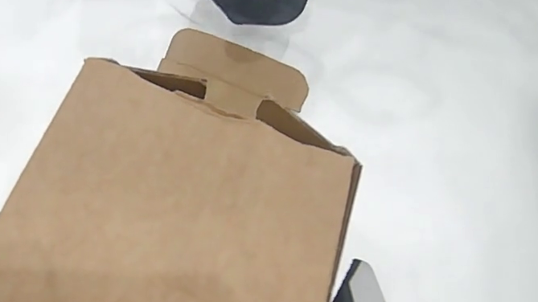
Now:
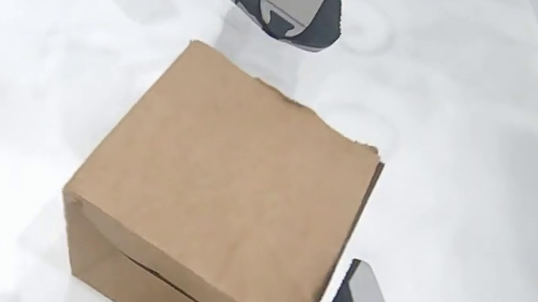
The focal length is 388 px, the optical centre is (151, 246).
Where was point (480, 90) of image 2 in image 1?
[494, 52]
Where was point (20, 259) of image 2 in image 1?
out of view
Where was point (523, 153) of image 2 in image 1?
out of view
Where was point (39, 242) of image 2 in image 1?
out of view
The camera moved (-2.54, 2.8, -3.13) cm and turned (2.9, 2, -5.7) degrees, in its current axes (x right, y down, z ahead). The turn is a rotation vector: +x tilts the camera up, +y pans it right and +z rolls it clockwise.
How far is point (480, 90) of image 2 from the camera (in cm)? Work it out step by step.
Same point in image 1: (494, 52)
Lens distortion: too large to triangulate
Estimated depth: about 28.9 cm
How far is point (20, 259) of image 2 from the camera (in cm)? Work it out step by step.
Same point in image 1: out of view, so can't triangulate
Estimated depth: about 18.1 cm
